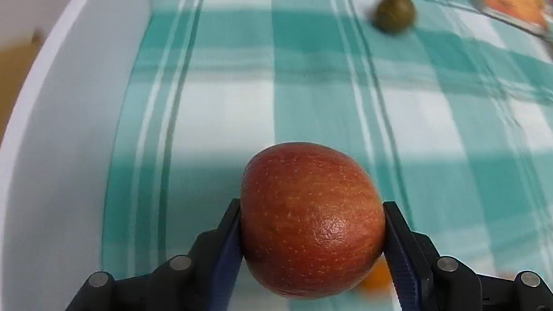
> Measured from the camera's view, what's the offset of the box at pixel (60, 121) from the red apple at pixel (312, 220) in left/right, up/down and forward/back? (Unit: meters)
Left by 0.134 m, up by 0.033 m and forward by 0.025 m
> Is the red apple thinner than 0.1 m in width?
Yes
